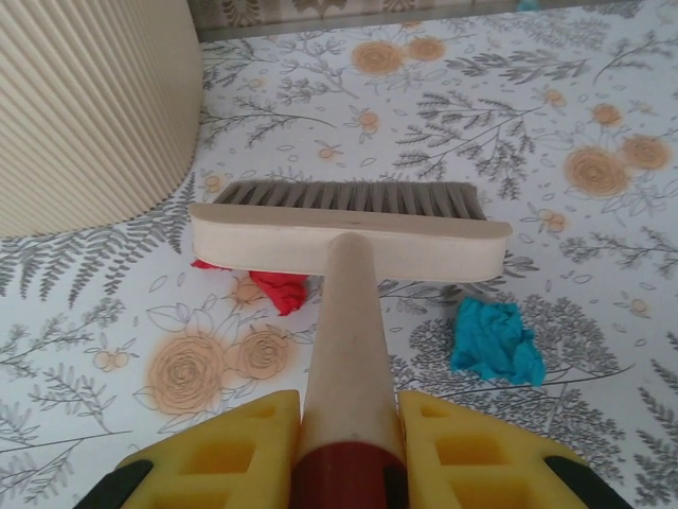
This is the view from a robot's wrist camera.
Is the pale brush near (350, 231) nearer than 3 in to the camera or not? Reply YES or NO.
NO

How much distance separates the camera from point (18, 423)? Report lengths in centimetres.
21.0 cm

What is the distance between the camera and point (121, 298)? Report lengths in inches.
9.4 in

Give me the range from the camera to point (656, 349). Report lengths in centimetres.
22.0 cm

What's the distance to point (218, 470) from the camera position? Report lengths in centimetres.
7.5 cm

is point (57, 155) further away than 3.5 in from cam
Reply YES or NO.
YES

